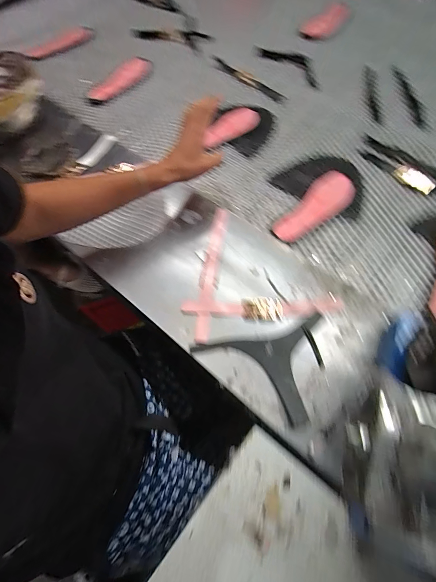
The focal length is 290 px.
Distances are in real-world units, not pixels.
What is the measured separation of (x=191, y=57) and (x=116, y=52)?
233 mm

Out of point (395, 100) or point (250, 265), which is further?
point (395, 100)

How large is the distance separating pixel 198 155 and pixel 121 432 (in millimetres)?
448

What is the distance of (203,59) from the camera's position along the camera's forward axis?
0.807 m

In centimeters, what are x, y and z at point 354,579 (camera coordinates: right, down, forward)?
(15.0, 31.6, 31.7)

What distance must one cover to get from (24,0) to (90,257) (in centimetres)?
115.1

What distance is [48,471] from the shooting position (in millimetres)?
265

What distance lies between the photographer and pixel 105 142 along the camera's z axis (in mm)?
630

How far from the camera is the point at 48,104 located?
70.1cm

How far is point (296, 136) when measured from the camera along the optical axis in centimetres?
67.3

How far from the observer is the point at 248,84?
75.8cm

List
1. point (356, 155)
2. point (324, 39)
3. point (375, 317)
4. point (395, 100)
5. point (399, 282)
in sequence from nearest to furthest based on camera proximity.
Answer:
1. point (375, 317)
2. point (399, 282)
3. point (356, 155)
4. point (395, 100)
5. point (324, 39)

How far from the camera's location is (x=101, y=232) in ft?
1.757

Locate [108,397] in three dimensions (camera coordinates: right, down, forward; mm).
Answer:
(-147, 142, 385)

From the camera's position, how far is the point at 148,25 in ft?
3.030

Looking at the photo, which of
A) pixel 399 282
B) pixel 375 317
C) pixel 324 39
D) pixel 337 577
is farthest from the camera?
pixel 324 39

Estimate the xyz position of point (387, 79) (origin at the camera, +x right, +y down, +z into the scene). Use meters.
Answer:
(0.469, -0.585, 0.799)

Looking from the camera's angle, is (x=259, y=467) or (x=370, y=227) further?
(x=370, y=227)

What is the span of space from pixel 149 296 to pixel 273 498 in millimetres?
330

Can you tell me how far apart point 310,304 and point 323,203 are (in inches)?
9.06

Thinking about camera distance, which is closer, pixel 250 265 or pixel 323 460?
pixel 323 460

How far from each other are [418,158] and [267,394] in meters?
0.605

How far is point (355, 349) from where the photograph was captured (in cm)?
43.1
